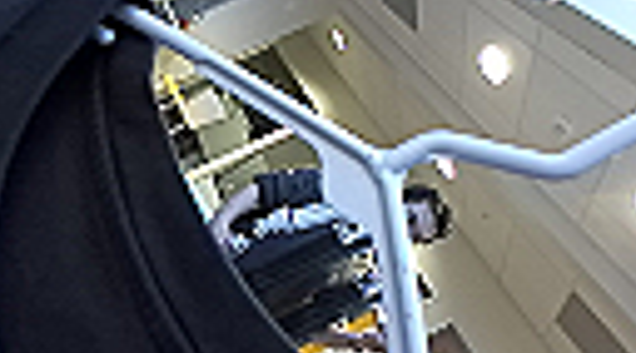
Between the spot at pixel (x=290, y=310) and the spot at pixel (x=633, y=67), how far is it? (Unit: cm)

~176.9cm.

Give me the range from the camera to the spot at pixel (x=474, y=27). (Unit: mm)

~2923mm.

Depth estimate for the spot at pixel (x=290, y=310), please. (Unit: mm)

~1388mm.

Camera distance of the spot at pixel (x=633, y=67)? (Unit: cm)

~192.1cm.

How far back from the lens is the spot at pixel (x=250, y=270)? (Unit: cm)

~128.1cm.

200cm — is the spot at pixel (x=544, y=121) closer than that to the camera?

Nope.

